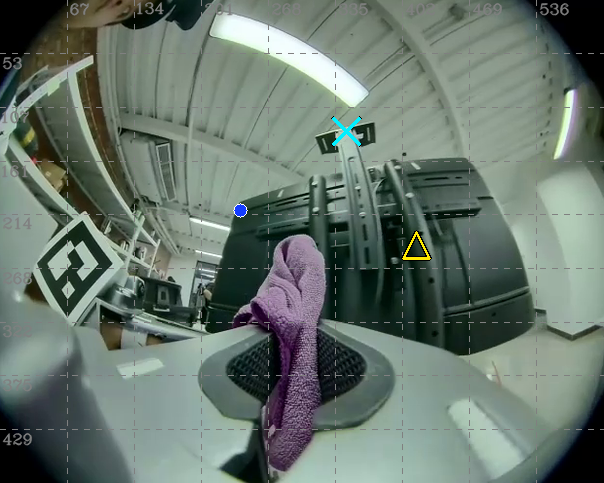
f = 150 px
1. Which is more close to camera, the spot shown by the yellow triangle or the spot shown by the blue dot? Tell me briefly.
the spot shown by the yellow triangle
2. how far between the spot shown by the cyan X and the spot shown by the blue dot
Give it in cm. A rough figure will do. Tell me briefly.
Estimated: 62 cm.
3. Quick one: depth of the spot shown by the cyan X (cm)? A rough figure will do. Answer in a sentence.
The camera is 50 cm from the spot shown by the cyan X.
